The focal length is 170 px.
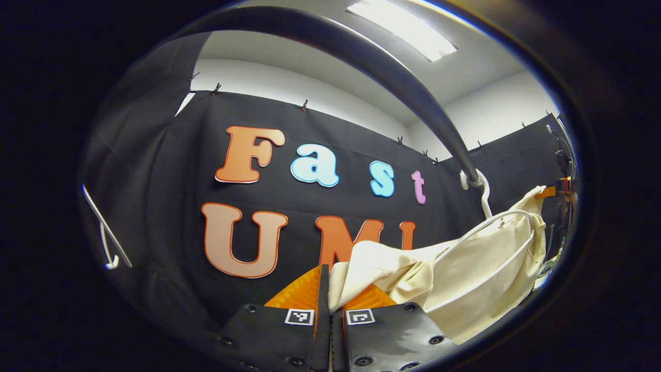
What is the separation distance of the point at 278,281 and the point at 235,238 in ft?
0.76

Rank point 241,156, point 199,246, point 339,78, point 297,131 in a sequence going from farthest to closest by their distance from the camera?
point 339,78 > point 297,131 > point 241,156 > point 199,246

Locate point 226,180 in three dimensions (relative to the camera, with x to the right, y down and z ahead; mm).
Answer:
(-384, -34, 526)

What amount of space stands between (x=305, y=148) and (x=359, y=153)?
0.30m

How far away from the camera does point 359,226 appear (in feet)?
2.23

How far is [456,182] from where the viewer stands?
1.09 meters

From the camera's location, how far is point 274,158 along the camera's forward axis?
65.5cm

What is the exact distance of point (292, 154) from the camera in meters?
0.70

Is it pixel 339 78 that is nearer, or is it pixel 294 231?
pixel 294 231

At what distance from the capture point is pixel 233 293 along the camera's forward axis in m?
0.41

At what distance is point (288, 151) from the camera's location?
0.70 metres

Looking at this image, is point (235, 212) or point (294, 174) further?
point (294, 174)

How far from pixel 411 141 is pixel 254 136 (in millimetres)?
2287

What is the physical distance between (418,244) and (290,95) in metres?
1.73

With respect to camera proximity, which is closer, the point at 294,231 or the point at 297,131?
the point at 294,231

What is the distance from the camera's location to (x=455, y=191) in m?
1.08

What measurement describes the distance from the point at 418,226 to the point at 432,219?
0.18 m

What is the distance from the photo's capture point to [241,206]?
0.52m

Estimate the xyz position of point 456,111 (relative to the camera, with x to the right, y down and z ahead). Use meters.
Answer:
(2.312, -1.579, 2.019)

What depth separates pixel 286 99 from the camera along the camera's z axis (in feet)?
4.25

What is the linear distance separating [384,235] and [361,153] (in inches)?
20.11

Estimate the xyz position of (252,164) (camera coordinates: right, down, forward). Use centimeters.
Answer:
(-30.8, -10.8, 59.8)

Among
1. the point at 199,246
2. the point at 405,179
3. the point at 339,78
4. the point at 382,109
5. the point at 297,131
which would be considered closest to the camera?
the point at 199,246
